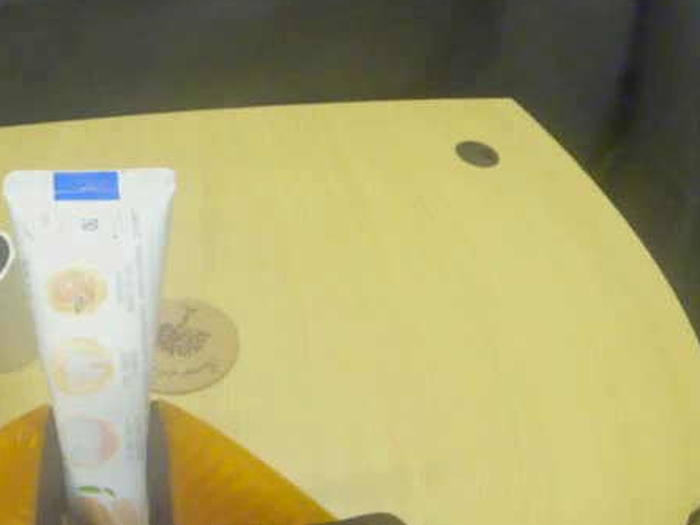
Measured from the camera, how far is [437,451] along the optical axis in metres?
0.31

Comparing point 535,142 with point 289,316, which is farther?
point 535,142

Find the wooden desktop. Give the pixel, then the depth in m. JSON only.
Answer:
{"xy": [431, 323], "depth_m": 0.399}

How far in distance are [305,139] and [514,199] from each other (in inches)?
10.31

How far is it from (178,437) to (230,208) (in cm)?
38.6

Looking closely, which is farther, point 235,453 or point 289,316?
point 289,316

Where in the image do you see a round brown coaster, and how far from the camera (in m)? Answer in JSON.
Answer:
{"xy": [196, 346], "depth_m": 0.336}

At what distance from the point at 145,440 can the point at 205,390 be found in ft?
0.68

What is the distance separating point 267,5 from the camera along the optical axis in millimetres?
556

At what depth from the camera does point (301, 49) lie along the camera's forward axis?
23.92 inches

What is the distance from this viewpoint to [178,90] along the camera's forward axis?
2.034 ft

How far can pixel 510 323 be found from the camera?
40.9cm

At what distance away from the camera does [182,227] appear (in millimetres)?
452

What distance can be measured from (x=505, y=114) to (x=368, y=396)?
1.720 ft

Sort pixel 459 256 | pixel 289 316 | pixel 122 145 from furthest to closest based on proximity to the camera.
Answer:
pixel 122 145
pixel 459 256
pixel 289 316

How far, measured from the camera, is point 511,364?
0.38 m

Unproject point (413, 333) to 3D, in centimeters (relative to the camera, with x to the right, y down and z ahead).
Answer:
(5.2, 6.0, 38.9)

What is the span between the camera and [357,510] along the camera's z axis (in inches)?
10.82

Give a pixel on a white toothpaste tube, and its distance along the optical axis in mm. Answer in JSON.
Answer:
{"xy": [90, 309], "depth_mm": 94}

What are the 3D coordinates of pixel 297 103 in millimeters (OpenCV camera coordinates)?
(-62, -242, 663)
